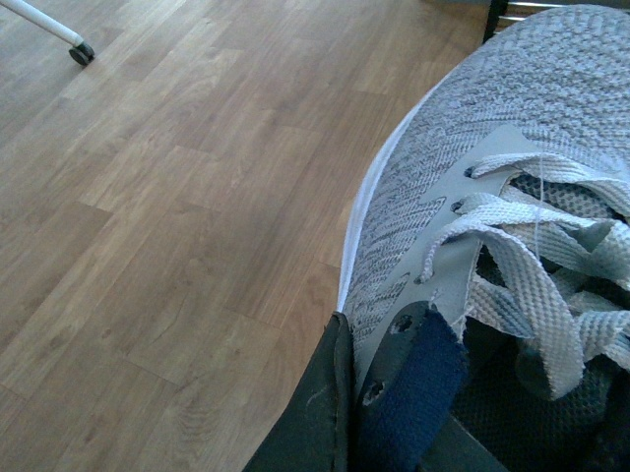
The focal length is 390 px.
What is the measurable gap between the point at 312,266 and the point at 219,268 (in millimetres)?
164

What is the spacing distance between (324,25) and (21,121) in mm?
850

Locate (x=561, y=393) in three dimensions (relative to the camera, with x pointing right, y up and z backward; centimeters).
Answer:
(5.2, -3.3, -8.3)

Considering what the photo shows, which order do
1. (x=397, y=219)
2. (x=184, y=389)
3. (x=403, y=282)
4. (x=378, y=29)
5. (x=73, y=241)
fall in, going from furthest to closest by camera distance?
1. (x=378, y=29)
2. (x=73, y=241)
3. (x=184, y=389)
4. (x=397, y=219)
5. (x=403, y=282)

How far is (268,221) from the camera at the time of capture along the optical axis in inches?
28.13

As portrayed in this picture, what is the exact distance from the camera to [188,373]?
58.6cm

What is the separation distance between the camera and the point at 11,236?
80.8cm

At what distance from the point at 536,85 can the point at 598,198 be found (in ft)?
0.173

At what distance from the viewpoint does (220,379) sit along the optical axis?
1.886ft

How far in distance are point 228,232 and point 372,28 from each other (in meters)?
0.669

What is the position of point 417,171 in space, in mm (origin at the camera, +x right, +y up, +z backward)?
(33, 22, -125)

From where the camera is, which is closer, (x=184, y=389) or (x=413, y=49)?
(x=184, y=389)

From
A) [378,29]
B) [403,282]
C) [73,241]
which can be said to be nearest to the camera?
[403,282]

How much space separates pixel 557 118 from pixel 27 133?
1225 mm

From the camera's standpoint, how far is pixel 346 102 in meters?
0.846

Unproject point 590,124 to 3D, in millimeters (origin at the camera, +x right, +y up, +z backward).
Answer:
(82, 35, -116)

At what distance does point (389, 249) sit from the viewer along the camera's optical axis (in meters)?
0.106

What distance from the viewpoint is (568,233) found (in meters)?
0.089

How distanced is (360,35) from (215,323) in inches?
31.06

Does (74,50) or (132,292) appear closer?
(132,292)

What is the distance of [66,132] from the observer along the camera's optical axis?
0.975 metres

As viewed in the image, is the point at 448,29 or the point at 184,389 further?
the point at 448,29

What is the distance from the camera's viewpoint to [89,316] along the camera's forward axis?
2.204 ft
